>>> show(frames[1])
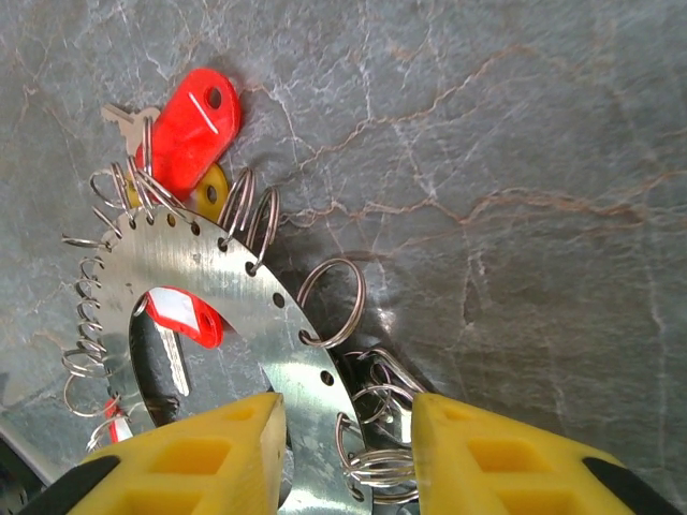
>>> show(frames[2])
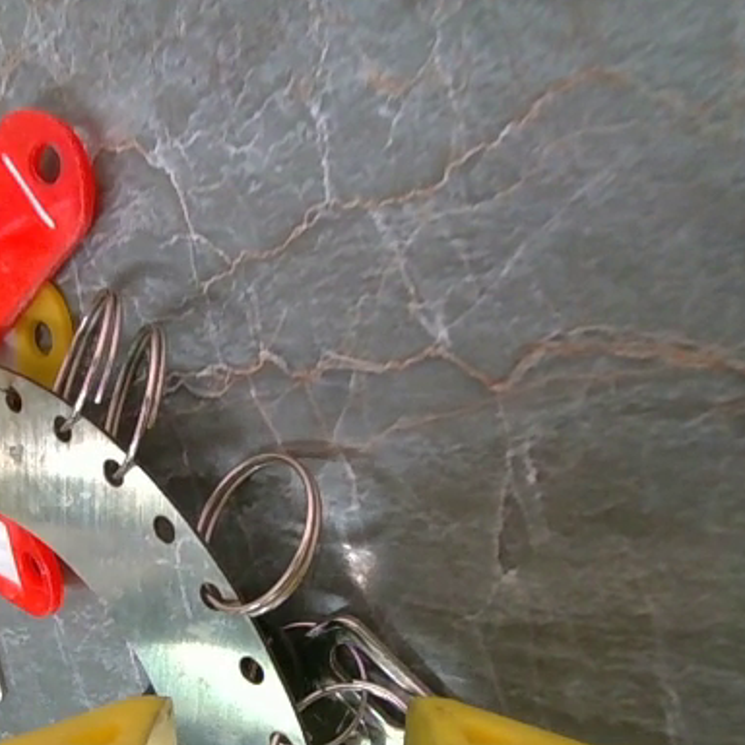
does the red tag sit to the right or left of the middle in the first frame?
left

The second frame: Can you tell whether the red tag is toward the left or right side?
left

